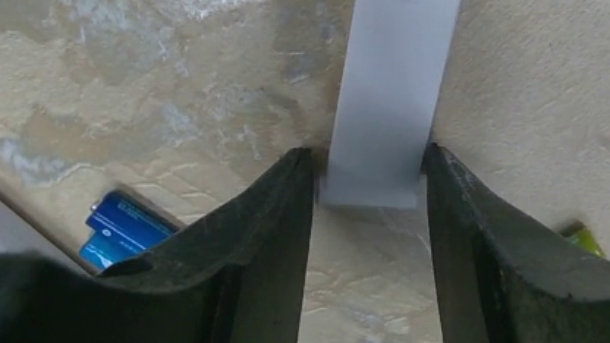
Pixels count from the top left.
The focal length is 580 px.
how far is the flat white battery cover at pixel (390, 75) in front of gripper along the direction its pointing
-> 1.0 cm
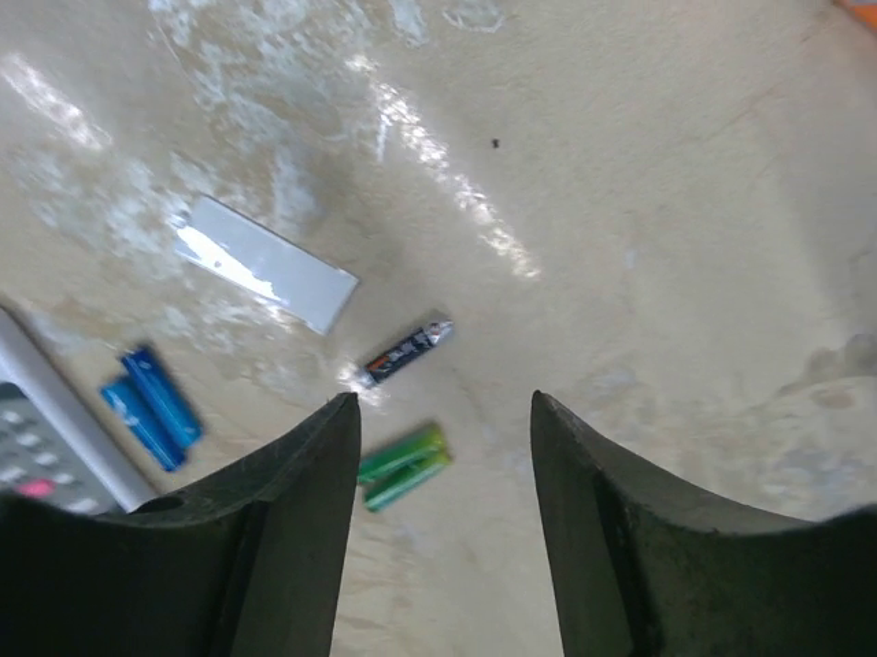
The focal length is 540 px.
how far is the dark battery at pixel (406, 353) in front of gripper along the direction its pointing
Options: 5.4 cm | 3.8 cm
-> 5.4 cm
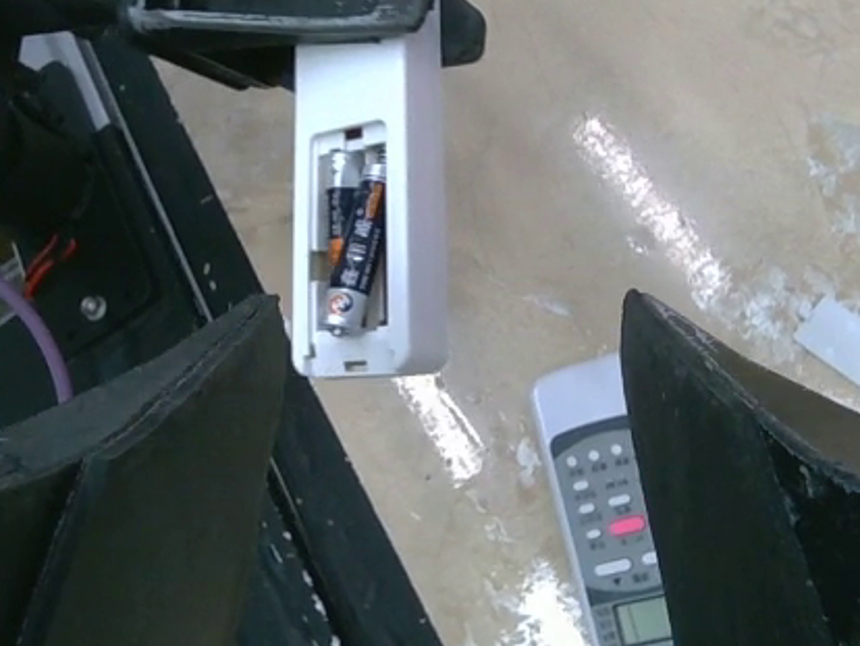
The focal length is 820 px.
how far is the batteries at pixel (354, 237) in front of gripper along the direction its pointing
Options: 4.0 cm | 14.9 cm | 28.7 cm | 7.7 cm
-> 4.0 cm
